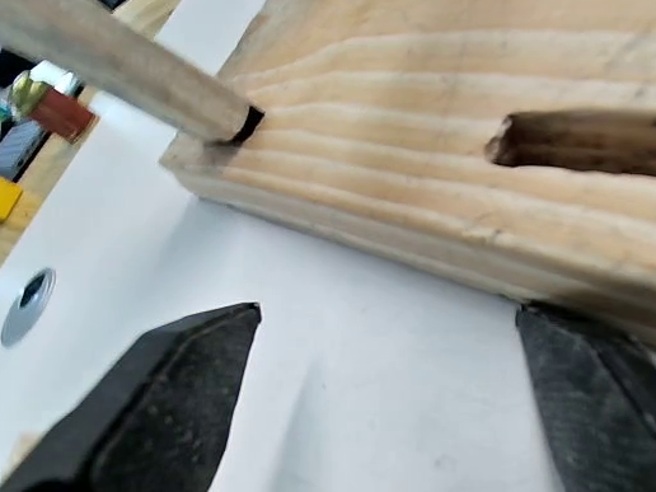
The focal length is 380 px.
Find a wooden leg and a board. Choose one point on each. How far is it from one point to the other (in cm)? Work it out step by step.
Wooden leg: at (32, 12), depth ≈ 10.8 cm
Board: at (512, 120), depth ≈ 8.9 cm
Gap across the image ≈ 13.6 cm
Depth gap = 10.8 − 8.9 = 1.9 cm
Total distance = √(gap across the image² + depth gap²) = √(13.6² + 1.9²) = 13.7 cm
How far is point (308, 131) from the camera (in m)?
0.13
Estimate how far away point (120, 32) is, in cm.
12.2
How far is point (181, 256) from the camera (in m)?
0.19
